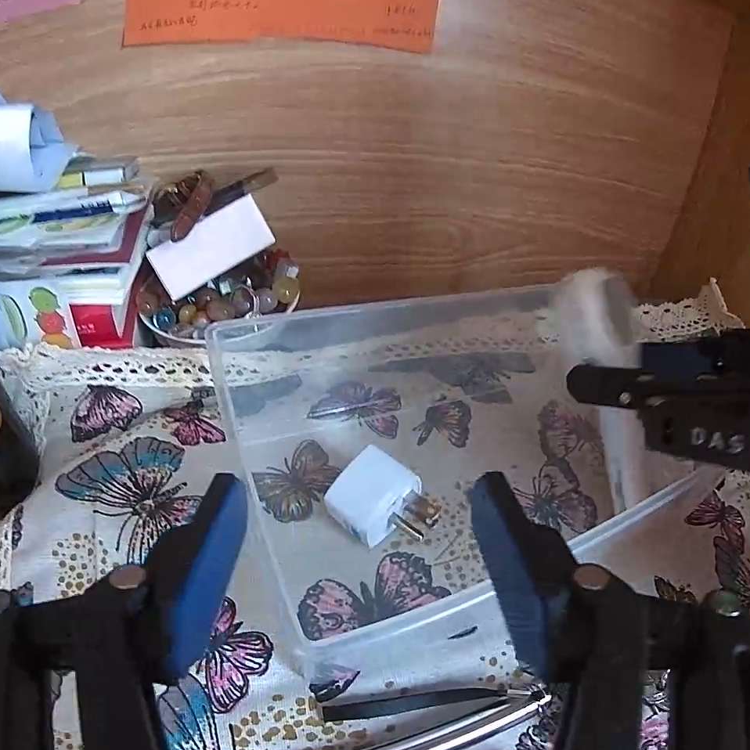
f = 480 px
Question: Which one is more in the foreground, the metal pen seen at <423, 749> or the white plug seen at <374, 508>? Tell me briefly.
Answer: Looks like the metal pen.

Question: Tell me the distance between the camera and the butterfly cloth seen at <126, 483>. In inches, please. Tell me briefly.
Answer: 8.6 inches or so.

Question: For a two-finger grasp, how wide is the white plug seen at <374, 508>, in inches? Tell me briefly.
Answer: Close to 1.5 inches.

